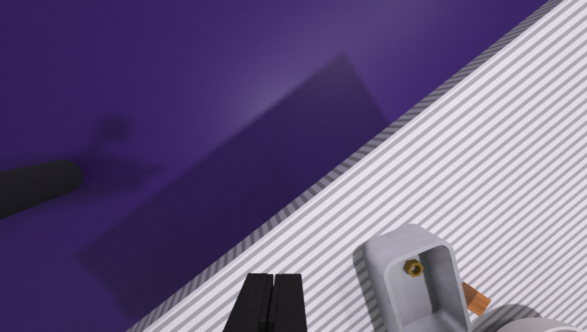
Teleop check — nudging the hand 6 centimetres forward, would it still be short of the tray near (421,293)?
Yes.
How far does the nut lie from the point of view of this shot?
It's about 26.0 centimetres away.
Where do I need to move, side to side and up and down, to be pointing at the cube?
Move 16.8 centimetres to the right and 8.1 centimetres down.
